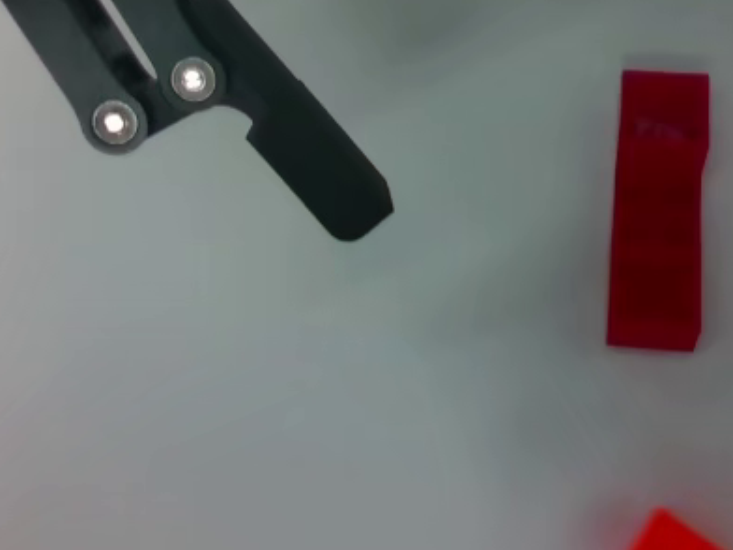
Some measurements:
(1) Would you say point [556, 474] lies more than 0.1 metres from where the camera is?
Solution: Yes
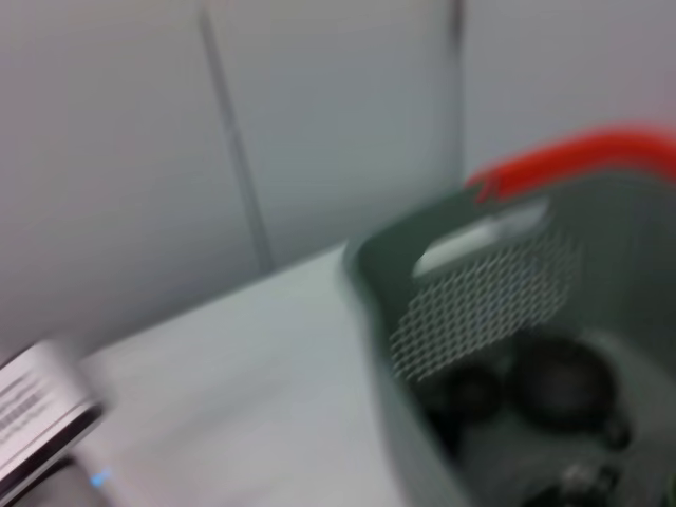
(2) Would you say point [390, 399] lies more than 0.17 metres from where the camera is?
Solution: Yes
